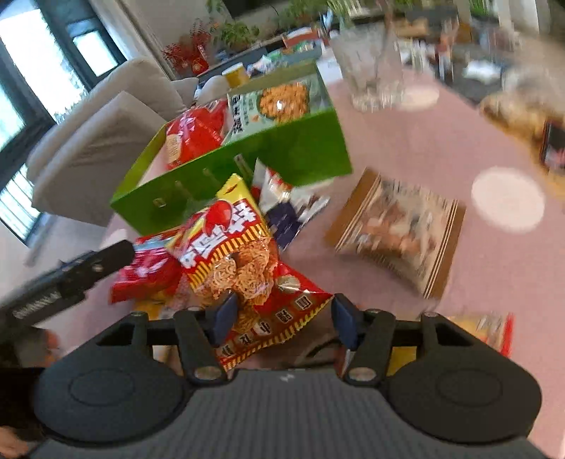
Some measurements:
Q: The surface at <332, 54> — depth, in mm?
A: 870 millimetres
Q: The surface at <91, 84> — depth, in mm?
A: 1267 millimetres
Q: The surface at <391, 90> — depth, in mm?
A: 268 millimetres
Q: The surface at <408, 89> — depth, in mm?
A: 296 millimetres
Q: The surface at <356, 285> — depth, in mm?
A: 169 millimetres
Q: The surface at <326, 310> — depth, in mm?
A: 166 millimetres
